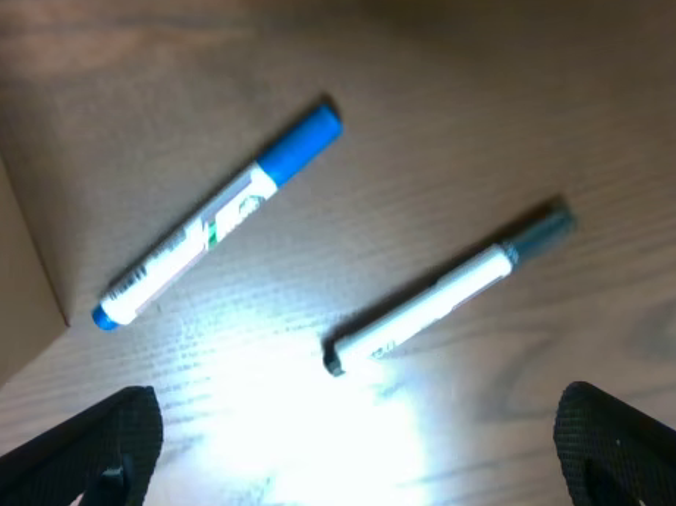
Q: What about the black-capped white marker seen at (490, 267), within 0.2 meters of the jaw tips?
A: Yes
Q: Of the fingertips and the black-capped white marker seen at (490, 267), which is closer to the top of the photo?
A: The black-capped white marker seen at (490, 267)
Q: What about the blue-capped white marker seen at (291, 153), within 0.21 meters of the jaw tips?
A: Yes
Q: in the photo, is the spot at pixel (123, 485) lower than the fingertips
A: Yes
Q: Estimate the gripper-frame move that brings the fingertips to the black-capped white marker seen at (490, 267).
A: Right by 0.064 meters, down by 0.031 meters, forward by 0.128 meters
